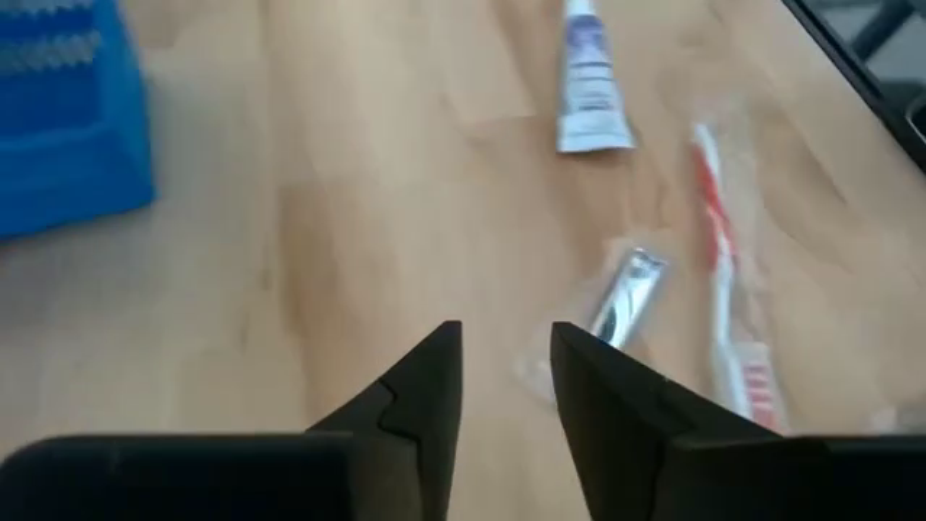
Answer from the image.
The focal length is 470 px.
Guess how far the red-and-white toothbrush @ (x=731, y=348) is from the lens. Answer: The camera is 194mm from the red-and-white toothbrush @ (x=731, y=348).
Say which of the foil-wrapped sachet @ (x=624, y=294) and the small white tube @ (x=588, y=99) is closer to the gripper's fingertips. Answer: The foil-wrapped sachet is the nearer one.
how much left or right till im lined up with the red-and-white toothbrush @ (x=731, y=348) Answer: I'd say 100mm to the right.
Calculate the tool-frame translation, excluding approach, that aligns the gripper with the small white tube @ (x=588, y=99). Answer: To line the gripper up with the small white tube @ (x=588, y=99) in its own frame, it should move 51mm to the right and 54mm up.
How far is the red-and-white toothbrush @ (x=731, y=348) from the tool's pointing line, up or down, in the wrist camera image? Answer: It's 43mm down.
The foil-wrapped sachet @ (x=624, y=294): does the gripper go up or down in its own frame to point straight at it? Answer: In the tool frame, pointing straight at the foil-wrapped sachet @ (x=624, y=294) requires the gripper to move down.
